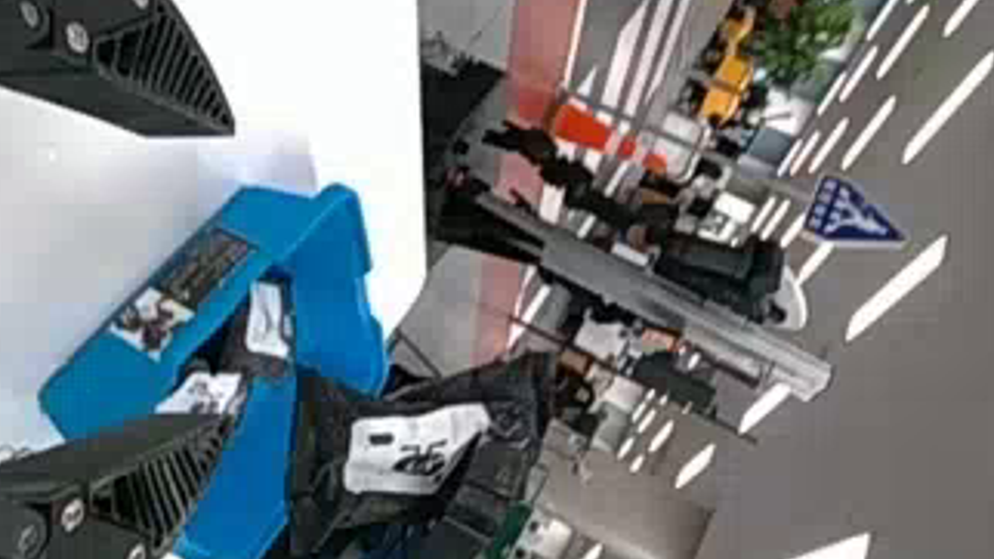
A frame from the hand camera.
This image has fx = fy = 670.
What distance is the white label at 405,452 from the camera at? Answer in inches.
12 in

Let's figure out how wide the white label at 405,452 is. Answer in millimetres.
52 mm

